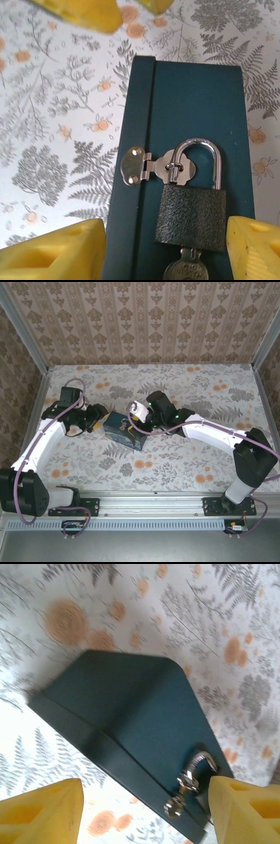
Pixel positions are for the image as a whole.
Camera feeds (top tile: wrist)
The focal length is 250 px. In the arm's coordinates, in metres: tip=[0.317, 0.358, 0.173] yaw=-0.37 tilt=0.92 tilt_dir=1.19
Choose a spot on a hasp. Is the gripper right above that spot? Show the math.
Hasp: at (142, 164)
Going straight down, the gripper lands at: (166, 234)
Gap right in the image: about -0.012 m
Gap up in the image: about 0.035 m
Image right, in the arm's axes = (cos(yaw), sin(yaw)) = (cos(-0.37), sin(-0.37)) = (0.932, -0.362)
Image up, in the arm's axes = (-sin(yaw), cos(yaw)) = (0.362, 0.932)
Move = gap right * image right + gap up * image up = -0.012 * (0.932, -0.362) + 0.035 * (0.362, 0.932) = (0.001, 0.037) m
Goal = tip + move = (0.317, 0.358) + (0.001, 0.037) = (0.318, 0.395) m
Distance to move = sqrt(0.001^2 + 0.037^2) = 0.037 m
Lined up (within 0.02 m)? 0.037 >= 0.02, so no
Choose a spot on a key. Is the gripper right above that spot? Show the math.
Key: at (187, 275)
Going straight down, the gripper lands at: (166, 234)
Gap right in the image: about 0.009 m
Gap up in the image: about -0.017 m
Image right, in the arm's axes = (cos(yaw), sin(yaw)) = (cos(-0.37), sin(-0.37)) = (0.932, -0.362)
Image up, in the arm's axes = (-sin(yaw), cos(yaw)) = (0.362, 0.932)
Move = gap right * image right + gap up * image up = 0.009 * (0.932, -0.362) + (-0.017) * (0.362, 0.932) = (0.002, -0.019) m
Goal = tip + move = (0.317, 0.358) + (0.002, -0.019) = (0.319, 0.339) m
Distance to move = sqrt(0.002^2 + (-0.019)^2) = 0.019 m
Lined up (within 0.02 m)? 0.019 < 0.02, so yes
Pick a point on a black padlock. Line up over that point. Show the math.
Black padlock: at (191, 214)
Going straight down, the gripper lands at: (166, 234)
Gap right in the image: about 0.012 m
Gap up in the image: about 0.008 m
Image right, in the arm's axes = (cos(yaw), sin(yaw)) = (cos(-0.37), sin(-0.37)) = (0.932, -0.362)
Image up, in the arm's axes = (-sin(yaw), cos(yaw)) = (0.362, 0.932)
Move = gap right * image right + gap up * image up = 0.012 * (0.932, -0.362) + 0.008 * (0.362, 0.932) = (0.014, 0.003) m
Goal = tip + move = (0.317, 0.358) + (0.014, 0.003) = (0.331, 0.361) m
Distance to move = sqrt(0.014^2 + 0.003^2) = 0.014 m
Lined up before the move (within 0.02 m)? 0.014 < 0.02, so yes
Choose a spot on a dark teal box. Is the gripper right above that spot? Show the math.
Dark teal box: at (181, 104)
Going straight down, the gripper lands at: (166, 234)
Gap right in the image: about 0.011 m
Gap up in the image: about 0.076 m
Image right, in the arm's axes = (cos(yaw), sin(yaw)) = (cos(-0.37), sin(-0.37)) = (0.932, -0.362)
Image up, in the arm's axes = (-sin(yaw), cos(yaw)) = (0.362, 0.932)
Move = gap right * image right + gap up * image up = 0.011 * (0.932, -0.362) + 0.076 * (0.362, 0.932) = (0.038, 0.067) m
Goal = tip + move = (0.317, 0.358) + (0.038, 0.067) = (0.355, 0.425) m
Distance to move = sqrt(0.038^2 + 0.067^2) = 0.077 m
Lined up (within 0.02 m)? 0.077 >= 0.02, so no
